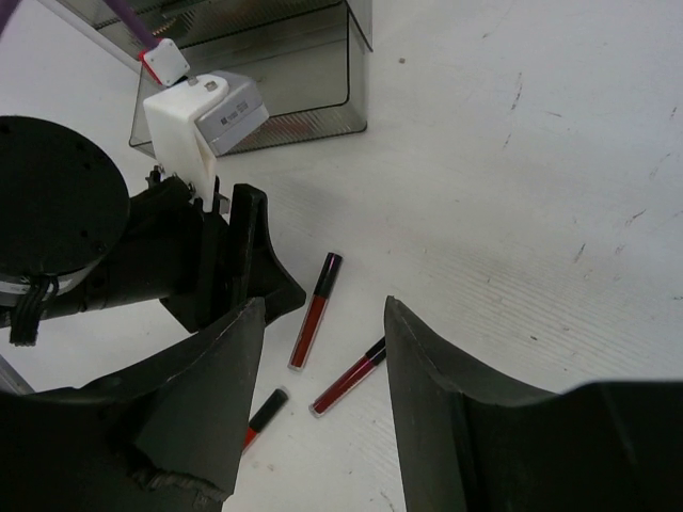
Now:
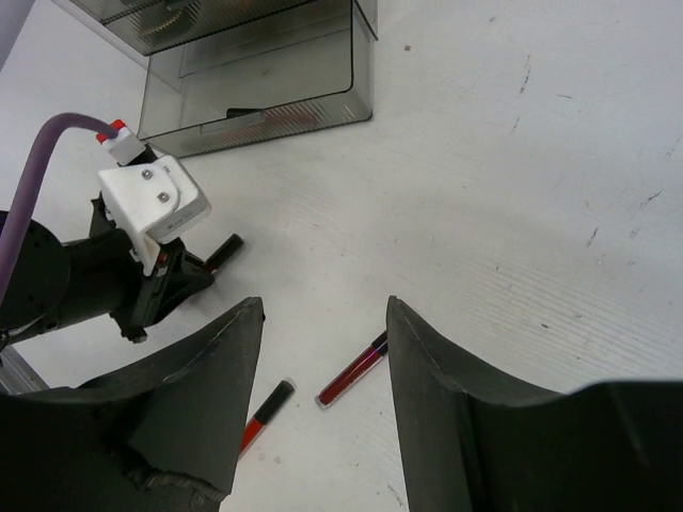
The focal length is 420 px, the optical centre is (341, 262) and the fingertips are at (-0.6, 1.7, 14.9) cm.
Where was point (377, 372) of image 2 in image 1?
[371, 382]
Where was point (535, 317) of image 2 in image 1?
[524, 329]
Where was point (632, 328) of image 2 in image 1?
[616, 341]
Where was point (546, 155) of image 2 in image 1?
[537, 171]
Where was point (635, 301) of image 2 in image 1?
[620, 315]
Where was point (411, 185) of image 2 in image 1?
[405, 197]
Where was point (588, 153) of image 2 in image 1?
[576, 170]
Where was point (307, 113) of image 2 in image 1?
[302, 123]
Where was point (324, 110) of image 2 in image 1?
[319, 120]
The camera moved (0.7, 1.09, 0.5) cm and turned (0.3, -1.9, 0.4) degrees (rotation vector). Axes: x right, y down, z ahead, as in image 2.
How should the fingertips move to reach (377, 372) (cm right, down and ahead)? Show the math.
Same point in image 1: (371, 382)
Lens distortion: small, but there's too little parallax to triangulate reliably
Depth by eye ≈ 32.6 cm
Right of the camera = (x - centre x) × depth / focal length = (377 - 341) × 32.6 / 420 = 2.8 cm
Down from the camera = (y - centre y) × depth / focal length = (372 - 262) × 32.6 / 420 = 8.5 cm
Offset = (right, down, depth) - fingertips = (2.8, 8.5, 32.6) - (-0.6, 1.7, 14.9) = (3.4, 6.8, 17.7) cm
Between the fingers? no
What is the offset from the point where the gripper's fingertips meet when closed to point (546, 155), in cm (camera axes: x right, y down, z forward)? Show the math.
Same point in image 1: (537, 171)
Lens distortion: small, but there's too little parallax to triangulate reliably
Depth by eye ≈ 30.7 cm
Right of the camera ≈ 15.2 cm
Down from the camera ≈ -7.9 cm
Offset = (right, down, depth) - fingertips = (15.2, -7.9, 30.7) - (-0.6, 1.7, 14.9) = (15.8, -9.6, 15.8) cm
Between the fingers? no
